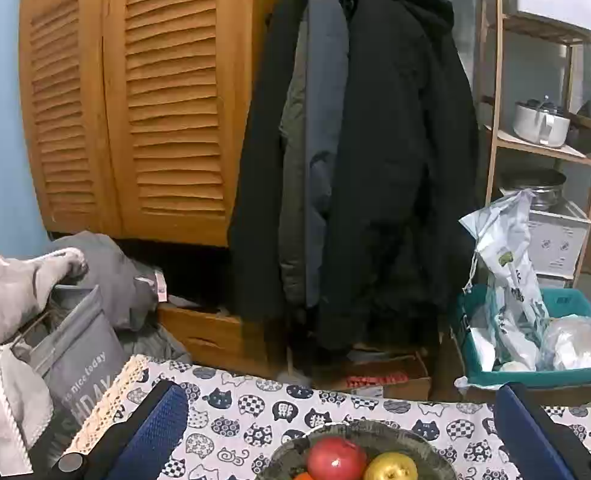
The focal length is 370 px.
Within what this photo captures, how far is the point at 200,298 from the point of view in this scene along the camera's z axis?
1044 millimetres

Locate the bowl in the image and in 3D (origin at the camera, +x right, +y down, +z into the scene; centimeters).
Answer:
(437, 464), at (16.4, 26.4, 35.7)

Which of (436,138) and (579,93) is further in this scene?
(579,93)

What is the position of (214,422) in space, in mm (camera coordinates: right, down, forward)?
(-124, 261, 485)

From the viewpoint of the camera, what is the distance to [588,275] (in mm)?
1463

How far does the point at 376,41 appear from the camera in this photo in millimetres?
560

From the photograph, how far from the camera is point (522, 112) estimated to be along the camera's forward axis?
0.747 meters

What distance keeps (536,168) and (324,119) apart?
0.732 m

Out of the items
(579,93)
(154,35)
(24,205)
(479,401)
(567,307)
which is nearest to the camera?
(479,401)

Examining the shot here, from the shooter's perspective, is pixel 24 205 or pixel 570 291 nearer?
pixel 570 291

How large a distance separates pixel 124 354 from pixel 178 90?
0.537 metres

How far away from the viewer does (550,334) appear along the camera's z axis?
59.1 cm

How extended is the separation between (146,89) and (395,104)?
0.530 m

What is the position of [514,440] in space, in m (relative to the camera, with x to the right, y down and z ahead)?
(0.062, 0.057, 0.081)

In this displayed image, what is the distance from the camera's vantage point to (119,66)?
71.9cm

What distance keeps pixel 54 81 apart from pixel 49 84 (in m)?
0.025

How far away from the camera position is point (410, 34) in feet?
1.862

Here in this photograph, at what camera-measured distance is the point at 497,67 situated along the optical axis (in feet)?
2.236
